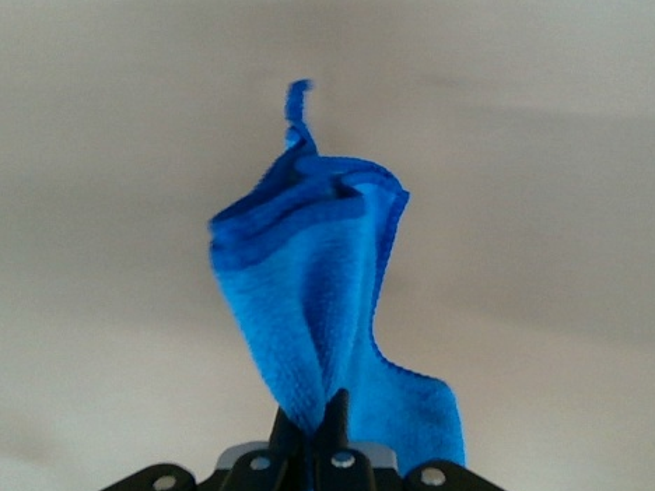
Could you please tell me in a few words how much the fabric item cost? Can't tell from the photo.
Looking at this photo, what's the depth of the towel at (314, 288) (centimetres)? 21.4
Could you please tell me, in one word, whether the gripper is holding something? Yes
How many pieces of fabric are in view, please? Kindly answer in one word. One
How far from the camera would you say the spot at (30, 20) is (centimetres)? 35.4
